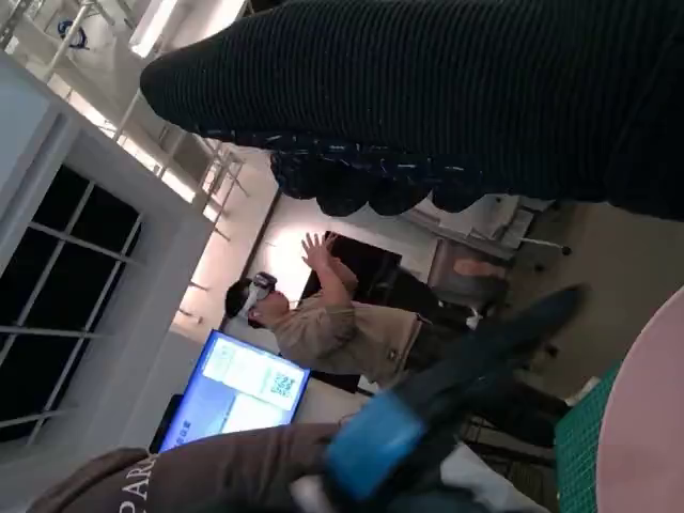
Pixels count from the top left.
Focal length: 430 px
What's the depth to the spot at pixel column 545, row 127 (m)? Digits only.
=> 0.084
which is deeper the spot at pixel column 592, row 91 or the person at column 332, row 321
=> person at column 332, row 321
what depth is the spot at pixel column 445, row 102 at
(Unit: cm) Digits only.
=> 9.0
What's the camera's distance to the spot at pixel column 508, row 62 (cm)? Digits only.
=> 8.3
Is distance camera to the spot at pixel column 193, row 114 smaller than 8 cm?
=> no
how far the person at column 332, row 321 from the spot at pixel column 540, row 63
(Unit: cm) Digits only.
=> 131.0
